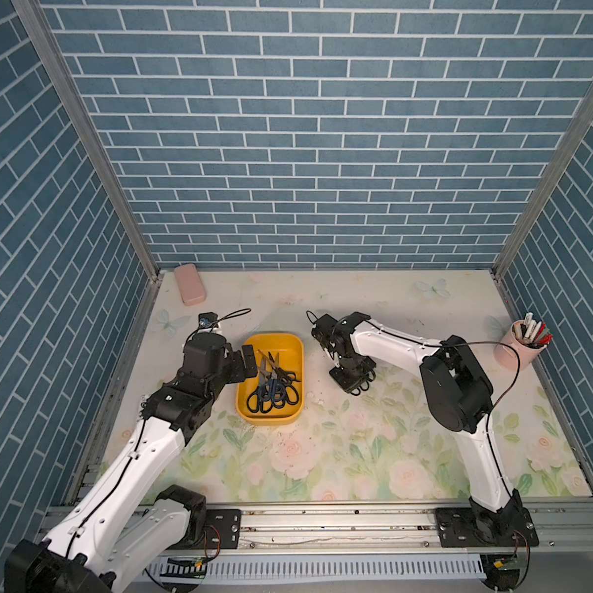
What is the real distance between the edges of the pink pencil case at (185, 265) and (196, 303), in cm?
15.1
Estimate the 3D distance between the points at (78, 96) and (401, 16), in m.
0.731
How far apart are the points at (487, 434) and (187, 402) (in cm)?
48.8
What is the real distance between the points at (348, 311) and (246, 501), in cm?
57.8
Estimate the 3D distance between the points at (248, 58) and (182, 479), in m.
0.942
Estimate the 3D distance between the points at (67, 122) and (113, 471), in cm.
80.5
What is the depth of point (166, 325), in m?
1.091
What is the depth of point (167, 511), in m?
0.613
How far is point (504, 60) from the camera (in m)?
0.791
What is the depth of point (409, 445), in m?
0.868
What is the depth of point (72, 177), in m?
0.861
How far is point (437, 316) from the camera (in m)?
1.126
